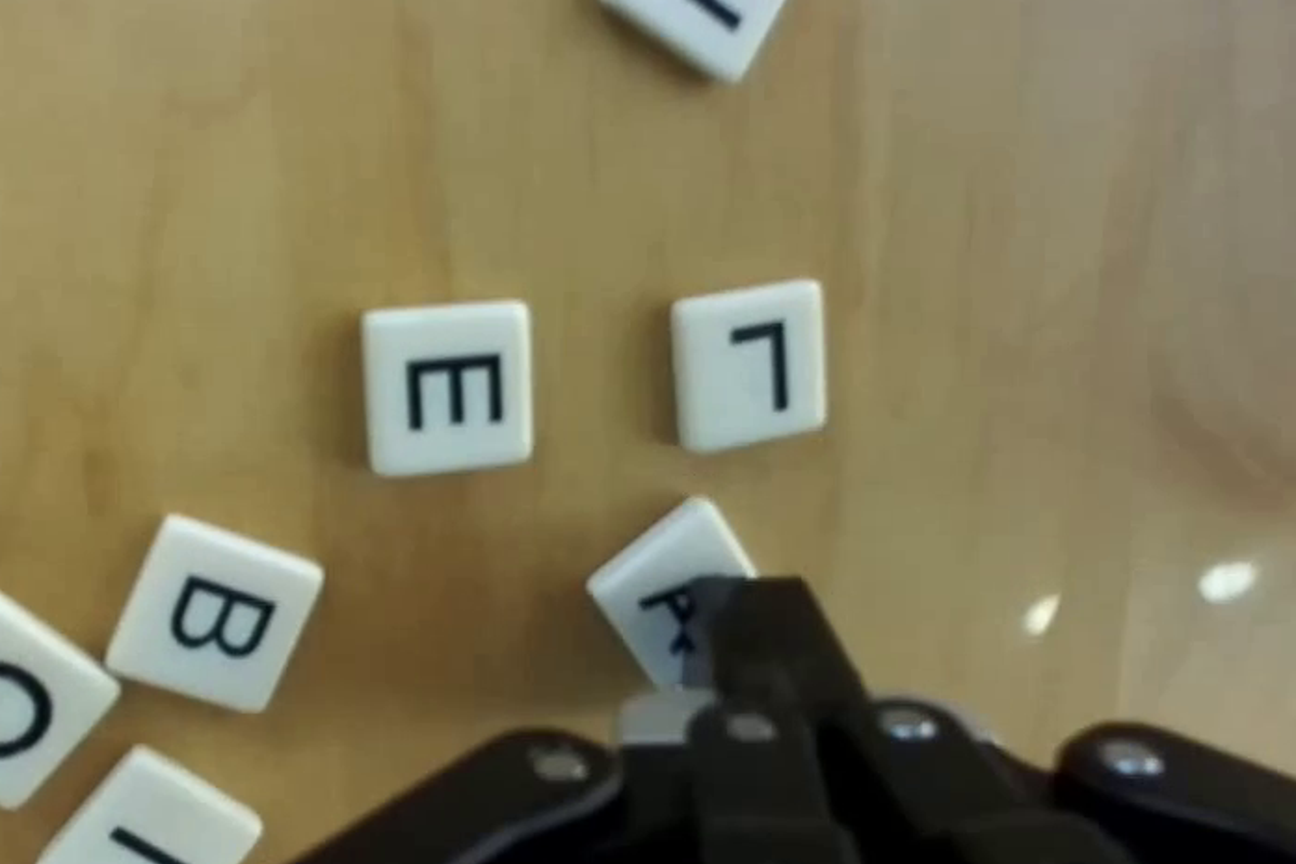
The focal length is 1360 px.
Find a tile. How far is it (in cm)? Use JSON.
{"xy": [666, 582], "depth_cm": 17.2}
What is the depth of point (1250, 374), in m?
0.20
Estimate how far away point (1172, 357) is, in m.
0.19
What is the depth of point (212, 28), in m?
0.14
